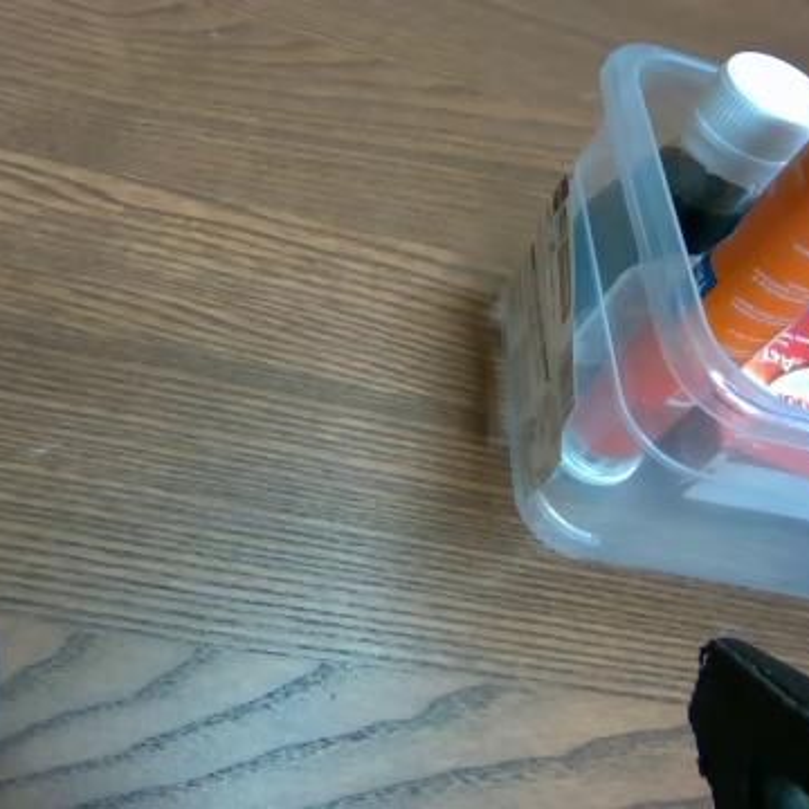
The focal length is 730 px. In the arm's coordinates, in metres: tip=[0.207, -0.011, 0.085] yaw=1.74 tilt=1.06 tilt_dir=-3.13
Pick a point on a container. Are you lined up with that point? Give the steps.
Container: at (711, 515)
Spot straight below the gripper: (223, 761)
Offset right in the image ≈ 0.116 m
Offset up in the image ≈ 0.058 m
Image right, in the arm's axes = (cos(yaw), sin(yaw)) = (cos(1.74), sin(1.74)) = (-0.168, 0.986)
Image up, in the arm's axes = (-sin(yaw), cos(yaw)) = (-0.986, -0.168)
Move = offset right × image right + offset up × image up = 0.116 × (-0.168, 0.986) + 0.058 × (-0.986, -0.168) = (-0.077, 0.105) m
New position = tip + move = (0.207, -0.011) + (-0.077, 0.105) = (0.130, 0.094) m
Length of the move = √((-0.077)² + 0.105²) = 0.130 m
Lined up (within 0.02 m)? 0.130 ≥ 0.02, so no
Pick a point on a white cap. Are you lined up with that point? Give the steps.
White cap: at (760, 113)
Spot straight below the gripper: (223, 761)
Offset right in the image ≈ 0.104 m
Offset up in the image ≈ 0.138 m
Image right, in the arm's axes = (cos(yaw), sin(yaw)) = (cos(1.74), sin(1.74)) = (-0.168, 0.986)
Image up, in the arm's axes = (-sin(yaw), cos(yaw)) = (-0.986, -0.168)
Move = offset right × image right + offset up × image up = 0.104 × (-0.168, 0.986) + 0.138 × (-0.986, -0.168) = (-0.154, 0.079) m
New position = tip + move = (0.207, -0.011) + (-0.154, 0.079) = (0.053, 0.068) m
Length of the move = √((-0.154)² + 0.079²) = 0.173 m
Lined up (within 0.02 m)? 0.173 ≥ 0.02, so no
